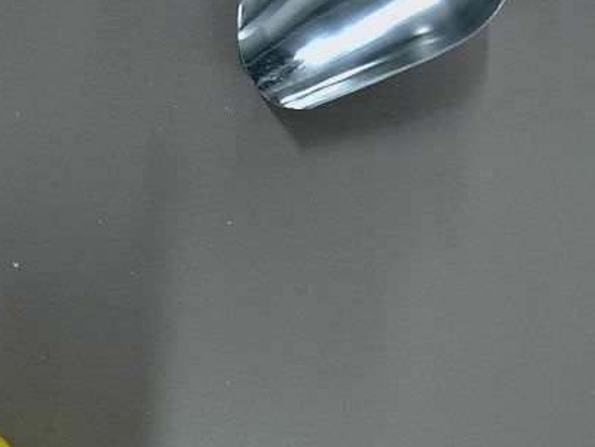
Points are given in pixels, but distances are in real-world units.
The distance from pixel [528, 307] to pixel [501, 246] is 36 millimeters.
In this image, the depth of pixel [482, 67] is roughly 380 millimeters.
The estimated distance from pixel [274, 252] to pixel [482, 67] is 153 millimeters.
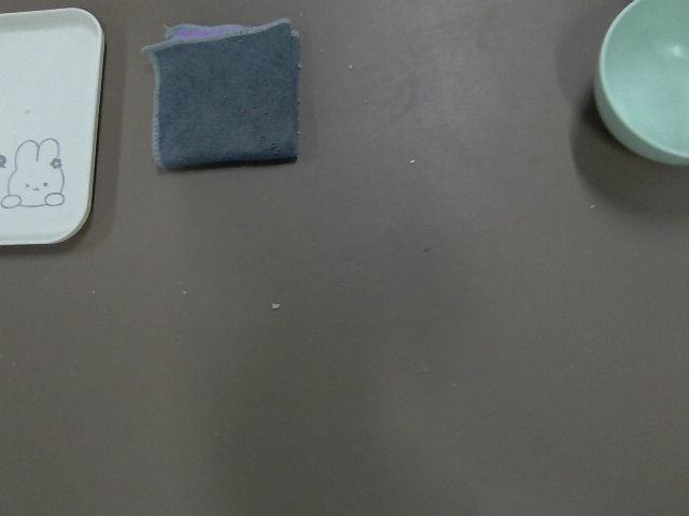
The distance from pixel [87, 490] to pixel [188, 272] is 187 millimeters.
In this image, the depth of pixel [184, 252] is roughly 414 millimeters.
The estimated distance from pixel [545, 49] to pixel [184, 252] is 344 millimeters.
